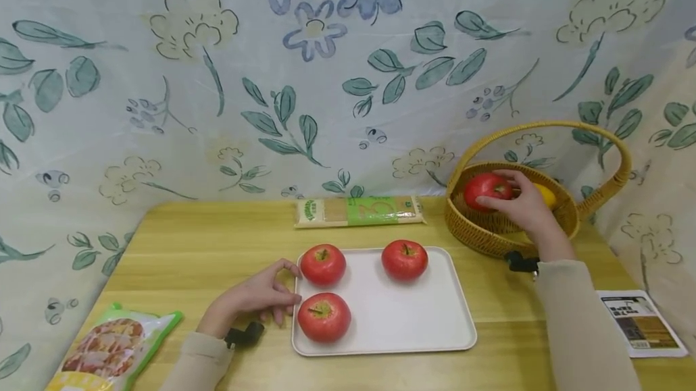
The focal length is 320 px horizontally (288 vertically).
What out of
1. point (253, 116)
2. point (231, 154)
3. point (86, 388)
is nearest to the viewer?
point (86, 388)

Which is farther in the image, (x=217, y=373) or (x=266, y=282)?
(x=266, y=282)

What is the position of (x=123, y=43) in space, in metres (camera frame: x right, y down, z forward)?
(-0.330, -0.247, 0.471)

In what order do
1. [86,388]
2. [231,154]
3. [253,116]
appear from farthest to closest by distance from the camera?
[231,154] → [253,116] → [86,388]

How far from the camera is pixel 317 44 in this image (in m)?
0.496

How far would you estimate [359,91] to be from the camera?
555 millimetres

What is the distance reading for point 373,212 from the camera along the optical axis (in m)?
0.697

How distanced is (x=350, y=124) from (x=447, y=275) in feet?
1.195

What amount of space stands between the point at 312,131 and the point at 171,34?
27.0cm

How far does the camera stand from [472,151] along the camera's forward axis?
0.567 metres

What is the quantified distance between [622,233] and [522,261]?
25.9 cm

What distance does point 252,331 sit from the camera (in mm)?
503

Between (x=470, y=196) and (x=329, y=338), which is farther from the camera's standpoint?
(x=470, y=196)

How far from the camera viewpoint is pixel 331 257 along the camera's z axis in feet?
1.839

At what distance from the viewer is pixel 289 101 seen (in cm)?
55.7

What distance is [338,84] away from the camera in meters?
0.550

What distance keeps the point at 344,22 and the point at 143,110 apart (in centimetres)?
38.2

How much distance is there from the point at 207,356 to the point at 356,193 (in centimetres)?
46.5

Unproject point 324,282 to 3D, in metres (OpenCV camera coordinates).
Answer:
(-0.042, 0.174, 0.561)

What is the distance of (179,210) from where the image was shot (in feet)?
2.425

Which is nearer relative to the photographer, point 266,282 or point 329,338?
point 329,338

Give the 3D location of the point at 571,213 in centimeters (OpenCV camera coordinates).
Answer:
(44.0, 4.0, 63.2)

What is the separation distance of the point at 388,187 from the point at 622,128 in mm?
466
